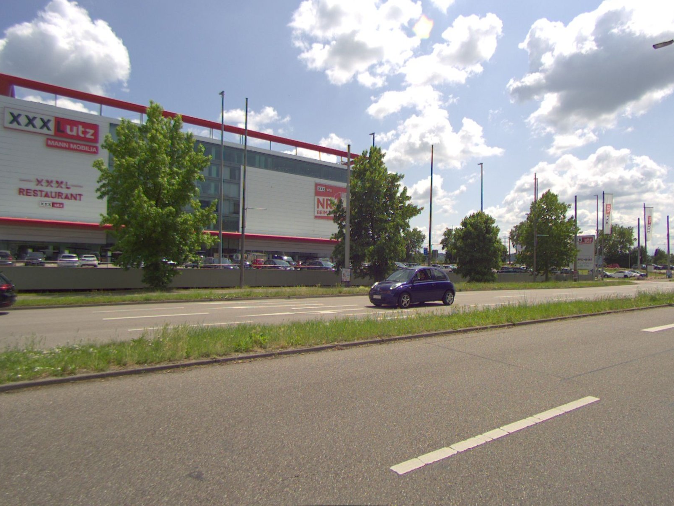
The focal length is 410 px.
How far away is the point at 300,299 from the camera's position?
58.3 feet

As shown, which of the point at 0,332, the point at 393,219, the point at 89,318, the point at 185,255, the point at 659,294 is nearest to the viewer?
the point at 0,332

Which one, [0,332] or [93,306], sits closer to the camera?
[0,332]

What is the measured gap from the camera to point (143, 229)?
900 inches

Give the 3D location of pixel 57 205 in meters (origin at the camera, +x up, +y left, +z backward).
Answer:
(7.48, 45.81, -69.03)

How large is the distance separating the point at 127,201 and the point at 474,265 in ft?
97.1

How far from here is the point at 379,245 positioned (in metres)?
30.2

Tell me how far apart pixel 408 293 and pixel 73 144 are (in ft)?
244

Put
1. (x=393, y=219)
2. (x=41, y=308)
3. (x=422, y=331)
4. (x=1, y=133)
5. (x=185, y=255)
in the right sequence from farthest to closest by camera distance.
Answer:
(x=1, y=133), (x=393, y=219), (x=185, y=255), (x=41, y=308), (x=422, y=331)

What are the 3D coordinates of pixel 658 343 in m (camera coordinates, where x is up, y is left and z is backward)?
(-1.57, -5.85, -7.40)

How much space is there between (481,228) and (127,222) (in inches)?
1158

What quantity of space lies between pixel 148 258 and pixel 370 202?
15.4m

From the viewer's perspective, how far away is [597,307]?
12298 millimetres

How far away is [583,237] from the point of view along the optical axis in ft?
175

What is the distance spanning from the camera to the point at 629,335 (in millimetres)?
8250

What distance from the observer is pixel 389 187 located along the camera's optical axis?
3111 centimetres

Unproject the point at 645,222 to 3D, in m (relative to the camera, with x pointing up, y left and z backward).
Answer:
(4.61, -48.13, -63.57)

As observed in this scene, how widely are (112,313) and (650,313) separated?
51.0 feet

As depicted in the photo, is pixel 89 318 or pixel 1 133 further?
pixel 1 133

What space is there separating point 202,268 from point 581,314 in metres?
25.0

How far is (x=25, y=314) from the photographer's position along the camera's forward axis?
12.2 m

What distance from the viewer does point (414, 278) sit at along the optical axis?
51.8 feet

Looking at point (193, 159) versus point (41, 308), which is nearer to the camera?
point (41, 308)
